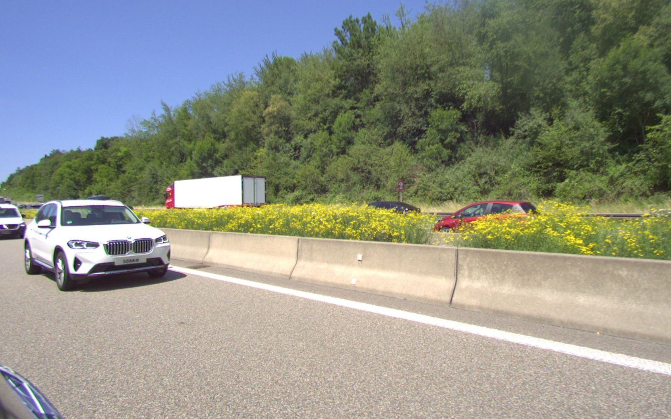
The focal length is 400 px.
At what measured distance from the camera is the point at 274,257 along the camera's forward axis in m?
8.54

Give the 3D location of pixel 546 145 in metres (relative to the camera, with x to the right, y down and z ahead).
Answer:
(16.74, -4.94, 30.89)

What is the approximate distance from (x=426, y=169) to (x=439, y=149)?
2346 millimetres

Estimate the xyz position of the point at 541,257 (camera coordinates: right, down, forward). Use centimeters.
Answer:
(260, 59, 493)

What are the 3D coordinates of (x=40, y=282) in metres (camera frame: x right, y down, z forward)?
(-6.00, 1.44, 8.30)

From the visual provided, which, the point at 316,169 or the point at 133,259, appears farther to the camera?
the point at 316,169

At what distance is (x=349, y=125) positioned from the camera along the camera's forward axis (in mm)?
49470

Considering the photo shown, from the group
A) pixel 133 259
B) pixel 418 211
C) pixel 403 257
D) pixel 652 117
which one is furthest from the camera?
pixel 652 117

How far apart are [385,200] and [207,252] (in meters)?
33.2

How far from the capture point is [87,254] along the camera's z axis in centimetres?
827

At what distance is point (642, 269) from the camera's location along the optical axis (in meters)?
4.25

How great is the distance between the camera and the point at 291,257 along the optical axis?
8196 mm

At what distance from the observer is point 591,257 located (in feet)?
15.0

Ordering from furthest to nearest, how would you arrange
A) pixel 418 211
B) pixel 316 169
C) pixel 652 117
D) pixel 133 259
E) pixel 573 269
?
pixel 316 169, pixel 652 117, pixel 133 259, pixel 418 211, pixel 573 269

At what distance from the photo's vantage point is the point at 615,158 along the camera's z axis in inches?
1153

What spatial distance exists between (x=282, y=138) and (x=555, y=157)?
41200 millimetres

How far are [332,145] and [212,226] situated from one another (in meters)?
45.3

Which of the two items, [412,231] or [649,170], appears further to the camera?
[649,170]

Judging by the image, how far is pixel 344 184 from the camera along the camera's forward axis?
47.1m

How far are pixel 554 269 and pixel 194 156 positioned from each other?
7435cm

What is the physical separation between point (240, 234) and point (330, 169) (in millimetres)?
40140

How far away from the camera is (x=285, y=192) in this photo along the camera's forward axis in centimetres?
5142
